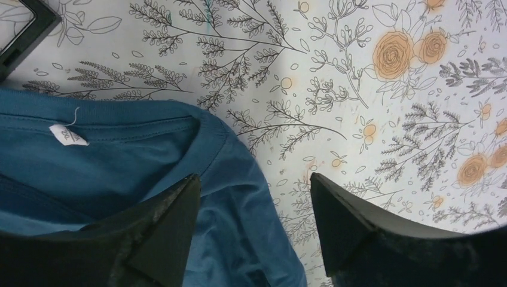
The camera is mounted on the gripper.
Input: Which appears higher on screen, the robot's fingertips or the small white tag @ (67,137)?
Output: the small white tag @ (67,137)
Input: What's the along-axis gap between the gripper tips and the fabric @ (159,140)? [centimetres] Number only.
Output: 3.8
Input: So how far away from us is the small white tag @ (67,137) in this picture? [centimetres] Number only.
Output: 15.6
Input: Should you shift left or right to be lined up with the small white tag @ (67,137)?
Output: left
